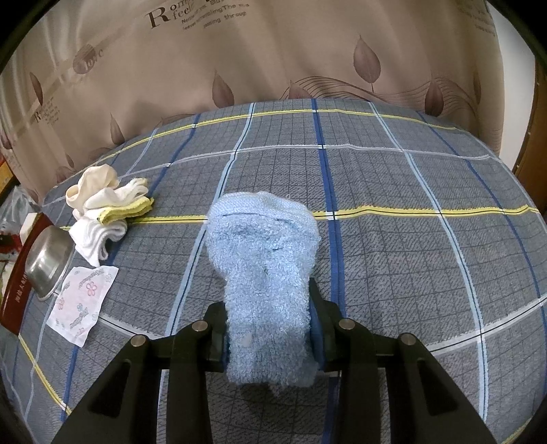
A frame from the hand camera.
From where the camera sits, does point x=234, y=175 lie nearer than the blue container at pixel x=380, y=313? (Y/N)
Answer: No blue container in view, so I can't say.
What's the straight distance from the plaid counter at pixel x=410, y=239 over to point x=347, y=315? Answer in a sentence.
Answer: The distance is about 7.6 cm.
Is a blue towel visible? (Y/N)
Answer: Y
